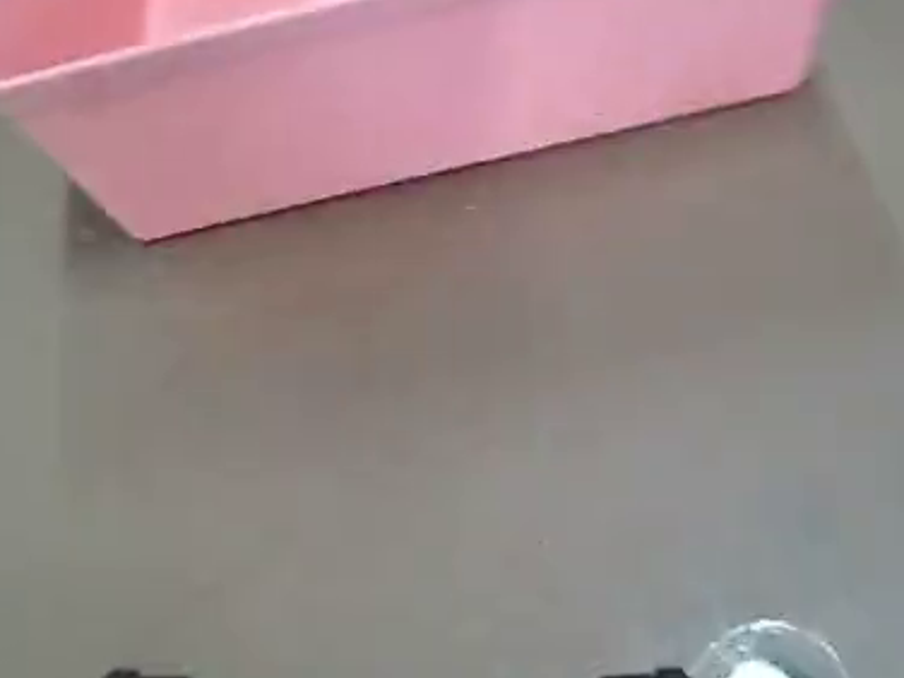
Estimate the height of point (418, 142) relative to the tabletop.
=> It's 2.4 cm up.
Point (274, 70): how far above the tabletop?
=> Its height is 8.0 cm.
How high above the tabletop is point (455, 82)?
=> Its height is 5.3 cm.
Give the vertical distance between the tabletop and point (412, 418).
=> Its height is 0.0 cm.
